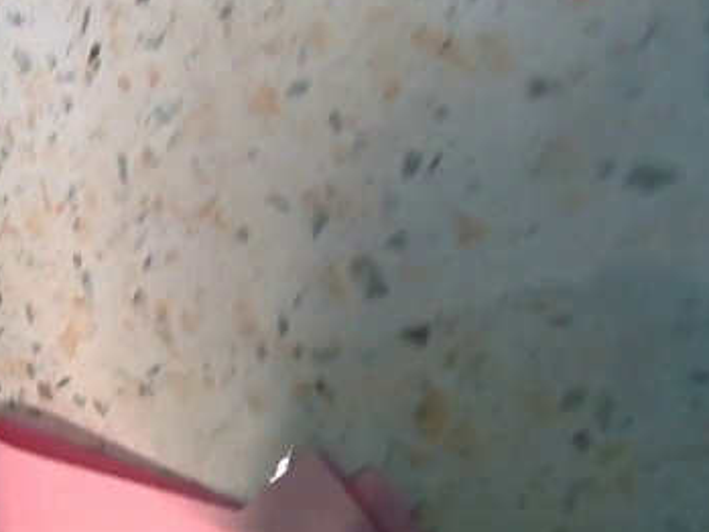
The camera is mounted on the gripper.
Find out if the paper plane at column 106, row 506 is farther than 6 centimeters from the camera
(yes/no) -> yes
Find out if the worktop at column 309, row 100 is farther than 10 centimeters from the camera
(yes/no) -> no
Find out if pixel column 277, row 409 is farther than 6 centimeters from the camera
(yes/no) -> yes
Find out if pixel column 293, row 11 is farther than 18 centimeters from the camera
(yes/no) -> no
